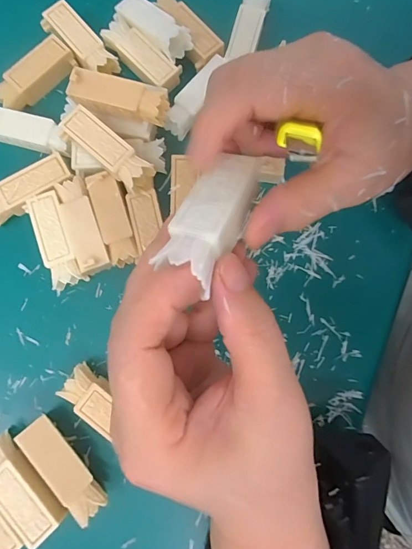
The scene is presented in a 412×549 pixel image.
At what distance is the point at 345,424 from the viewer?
253mm

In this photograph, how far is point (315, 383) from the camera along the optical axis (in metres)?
0.26

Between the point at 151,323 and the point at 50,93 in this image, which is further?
the point at 50,93

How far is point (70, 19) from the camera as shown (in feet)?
0.82

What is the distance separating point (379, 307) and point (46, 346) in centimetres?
22.1

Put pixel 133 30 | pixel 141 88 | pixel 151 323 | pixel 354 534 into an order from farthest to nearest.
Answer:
1. pixel 133 30
2. pixel 141 88
3. pixel 354 534
4. pixel 151 323

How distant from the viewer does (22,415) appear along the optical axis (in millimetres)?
253

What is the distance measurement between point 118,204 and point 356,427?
20.8 cm

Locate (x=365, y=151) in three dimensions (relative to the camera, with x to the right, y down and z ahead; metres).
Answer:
(0.065, -0.051, 0.149)

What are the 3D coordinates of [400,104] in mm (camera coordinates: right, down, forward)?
(77, -68, 144)

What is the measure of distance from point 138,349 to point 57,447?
147 mm

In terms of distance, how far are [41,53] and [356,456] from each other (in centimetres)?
31.6

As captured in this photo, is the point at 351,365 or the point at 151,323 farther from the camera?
the point at 351,365

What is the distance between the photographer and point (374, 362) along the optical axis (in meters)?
0.26

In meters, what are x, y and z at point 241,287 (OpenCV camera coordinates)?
(0.013, 0.003, 0.138)

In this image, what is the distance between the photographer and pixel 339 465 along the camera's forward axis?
0.21 m

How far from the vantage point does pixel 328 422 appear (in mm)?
254

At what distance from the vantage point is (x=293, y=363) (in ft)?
0.84

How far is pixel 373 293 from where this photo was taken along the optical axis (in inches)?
10.28

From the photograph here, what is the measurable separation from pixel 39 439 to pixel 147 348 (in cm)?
14.7

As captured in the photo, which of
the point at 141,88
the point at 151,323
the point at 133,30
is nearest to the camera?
the point at 151,323

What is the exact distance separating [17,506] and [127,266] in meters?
0.15
